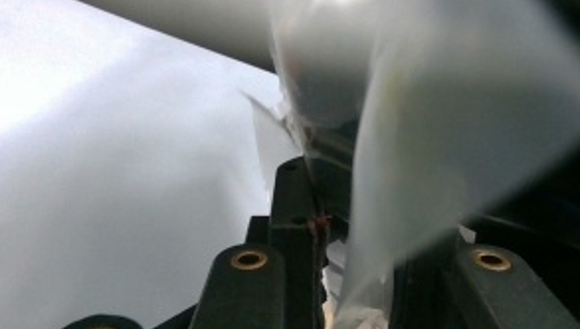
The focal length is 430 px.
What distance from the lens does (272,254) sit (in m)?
0.074

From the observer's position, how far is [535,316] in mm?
57

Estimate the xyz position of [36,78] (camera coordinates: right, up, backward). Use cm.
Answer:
(-20.1, 6.8, -34.9)

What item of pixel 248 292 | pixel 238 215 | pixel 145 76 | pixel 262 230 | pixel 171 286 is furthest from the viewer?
pixel 145 76

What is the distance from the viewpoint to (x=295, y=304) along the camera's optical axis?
3.16 inches

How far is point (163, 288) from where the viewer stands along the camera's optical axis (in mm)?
236

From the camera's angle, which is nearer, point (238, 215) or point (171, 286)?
point (171, 286)

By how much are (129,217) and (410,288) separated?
0.738 feet

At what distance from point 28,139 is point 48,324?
0.469 feet

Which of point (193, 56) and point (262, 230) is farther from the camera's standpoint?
point (193, 56)

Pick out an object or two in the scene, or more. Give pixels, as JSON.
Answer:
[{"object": "crumpled clear film", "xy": [361, 328]}]

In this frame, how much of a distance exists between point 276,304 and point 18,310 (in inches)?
7.73

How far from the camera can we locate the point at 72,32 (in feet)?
1.384

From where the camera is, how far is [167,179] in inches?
11.96

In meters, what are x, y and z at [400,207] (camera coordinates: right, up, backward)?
(0.021, -0.008, -0.080)

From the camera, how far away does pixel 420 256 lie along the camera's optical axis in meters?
0.077

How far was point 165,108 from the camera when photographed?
0.372 meters

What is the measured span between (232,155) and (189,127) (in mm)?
45
